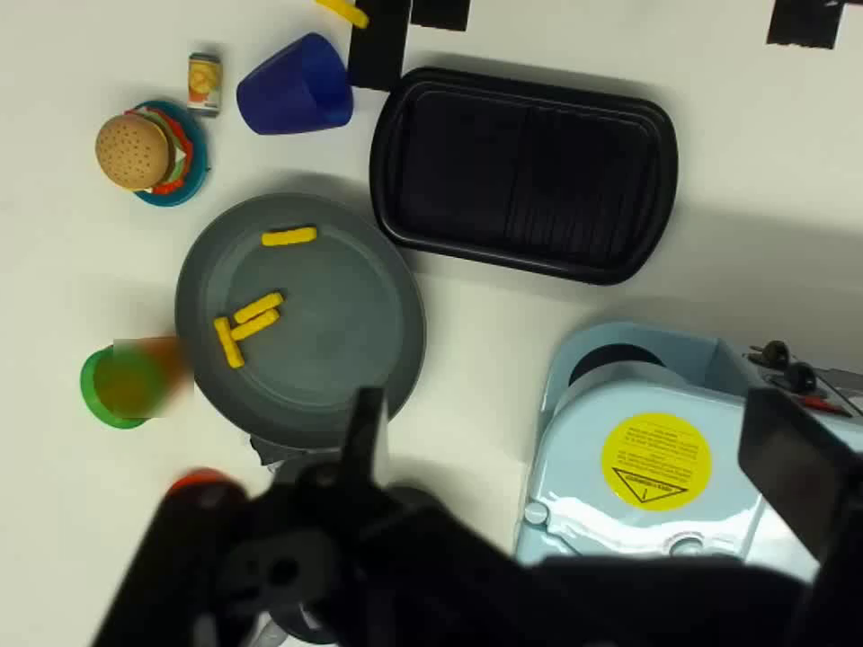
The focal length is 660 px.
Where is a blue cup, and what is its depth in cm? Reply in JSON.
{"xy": [293, 95], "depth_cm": 53.7}
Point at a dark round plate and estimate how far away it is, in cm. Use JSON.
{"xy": [342, 344], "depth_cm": 65.7}
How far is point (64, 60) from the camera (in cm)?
63.4
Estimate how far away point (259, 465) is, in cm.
71.7
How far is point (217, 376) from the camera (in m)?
0.67
